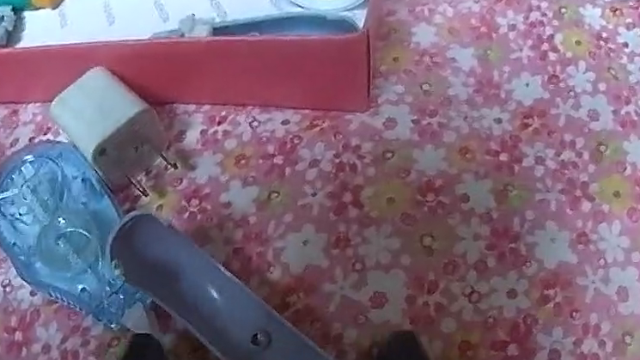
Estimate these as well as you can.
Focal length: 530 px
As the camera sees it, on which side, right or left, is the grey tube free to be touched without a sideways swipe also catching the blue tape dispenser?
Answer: Right.
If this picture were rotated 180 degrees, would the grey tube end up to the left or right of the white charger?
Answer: Left.
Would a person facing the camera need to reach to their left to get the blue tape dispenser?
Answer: No.
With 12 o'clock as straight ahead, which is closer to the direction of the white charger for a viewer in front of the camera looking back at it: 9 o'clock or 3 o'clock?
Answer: 3 o'clock.
